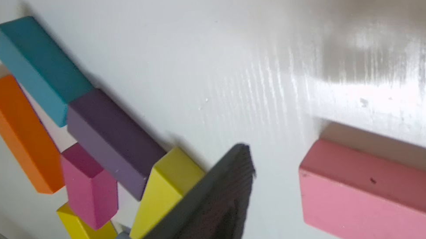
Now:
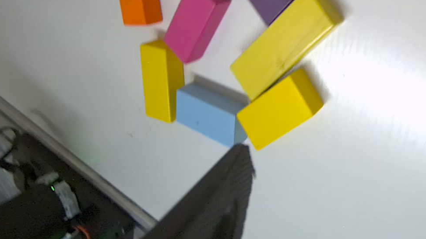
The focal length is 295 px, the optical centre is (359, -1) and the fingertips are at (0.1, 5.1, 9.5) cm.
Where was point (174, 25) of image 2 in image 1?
[71, 196]
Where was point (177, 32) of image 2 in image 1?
[75, 203]
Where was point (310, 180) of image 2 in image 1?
out of view
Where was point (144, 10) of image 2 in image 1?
[45, 179]
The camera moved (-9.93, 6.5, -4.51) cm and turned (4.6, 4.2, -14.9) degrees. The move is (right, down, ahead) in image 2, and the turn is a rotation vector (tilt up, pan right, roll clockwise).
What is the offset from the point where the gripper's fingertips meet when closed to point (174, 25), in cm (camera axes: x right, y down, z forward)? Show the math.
Same point in image 1: (71, 196)
Lens distortion: small
With the camera's turn undone = (71, 196) rotated by (-4.6, -4.2, 14.9) degrees = (-43, 154)
Shift in x = -43 - 174 = -217 px
Pixels from centre = -43 - 359 = -402 px
Depth = (focal length · move right - pixels from centre · move ahead) / shift = (295 · (-9.93) - (-402) · (-4.51)) / (-217) = (-2929.35 - 1813.02) / (-217) = -4742.37 / (-217) = 21.9 cm
Right of the camera = (x - centre x) · depth / focal length = (174 - 359) · 21.9 / 295 = -13.7 cm
Down from the camera = (y - centre y) · depth / focal length = (25 - (-1)) · 21.9 / 295 = 1.9 cm
Offset = (right, down, depth) - fingertips = (-13.7, 1.9, 21.9) - (0.1, 5.1, 9.5) = (-13.8, -3.2, 12.4) cm
Would closing now pinch that exact spot? no
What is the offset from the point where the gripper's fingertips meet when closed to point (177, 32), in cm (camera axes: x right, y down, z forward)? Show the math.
Same point in image 1: (75, 203)
Lens distortion: small
With the camera's turn undone = (75, 203) rotated by (-4.6, -4.2, 14.9) degrees = (-42, 163)
Shift in x = -42 - 177 = -219 px
Pixels from centre = -42 - 359 = -401 px
Depth = (focal length · move right - pixels from centre · move ahead) / shift = (295 · (-9.93) - (-401) · (-4.51)) / (-219) = (-2929.35 - 1808.51) / (-219) = -4737.86 / (-219) = 21.6 cm
Right of the camera = (x - centre x) · depth / focal length = (177 - 359) · 21.6 / 295 = -13.3 cm
Down from the camera = (y - centre y) · depth / focal length = (32 - (-1)) · 21.6 / 295 = 2.4 cm
Offset = (right, down, depth) - fingertips = (-13.3, 2.4, 21.6) - (0.1, 5.1, 9.5) = (-13.4, -2.7, 12.1) cm
Would closing now pinch that exact spot? no
